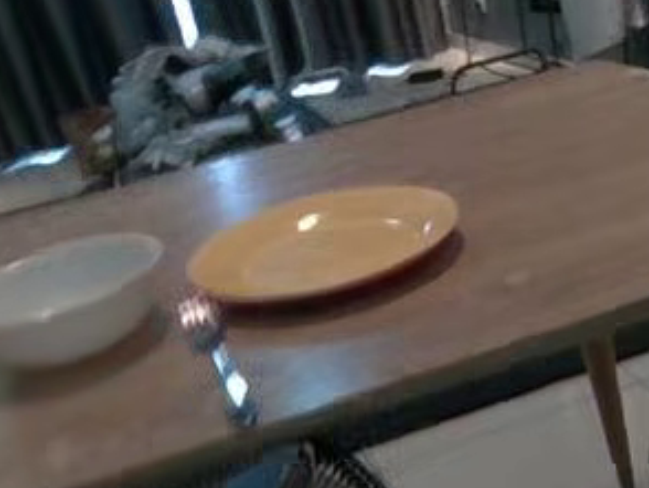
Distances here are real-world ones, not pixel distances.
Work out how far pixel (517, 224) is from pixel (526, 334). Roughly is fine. 18 centimetres
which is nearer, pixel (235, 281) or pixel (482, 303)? pixel (482, 303)
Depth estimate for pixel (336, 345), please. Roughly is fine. 56 centimetres
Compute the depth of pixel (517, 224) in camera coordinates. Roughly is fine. 68 centimetres
